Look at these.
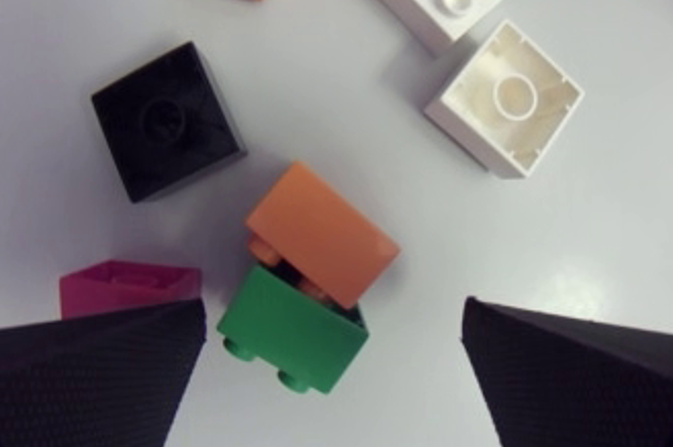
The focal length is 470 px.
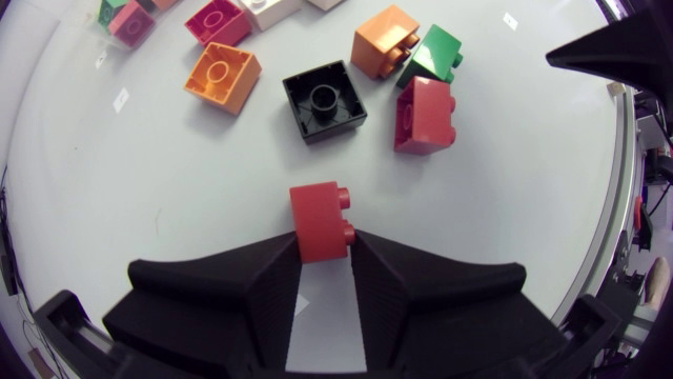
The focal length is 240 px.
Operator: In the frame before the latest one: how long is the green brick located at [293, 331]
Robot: Measured end to end, the green brick located at [293, 331] is approximately 3.1 centimetres.
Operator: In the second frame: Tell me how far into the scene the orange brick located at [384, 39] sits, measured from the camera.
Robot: The distance between the lens and the orange brick located at [384, 39] is 10.0 centimetres.
